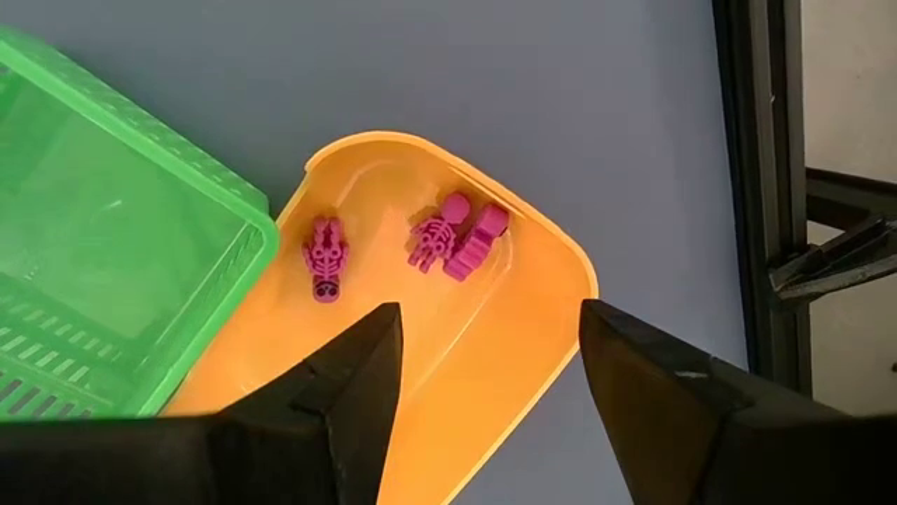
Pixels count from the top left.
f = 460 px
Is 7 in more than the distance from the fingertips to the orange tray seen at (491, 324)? Yes.
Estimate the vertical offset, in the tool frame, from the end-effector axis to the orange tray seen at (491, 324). Down by 1.7 in.
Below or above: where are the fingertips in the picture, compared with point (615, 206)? Below.
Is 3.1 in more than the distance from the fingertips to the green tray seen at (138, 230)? No.
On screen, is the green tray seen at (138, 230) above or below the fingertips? Above.
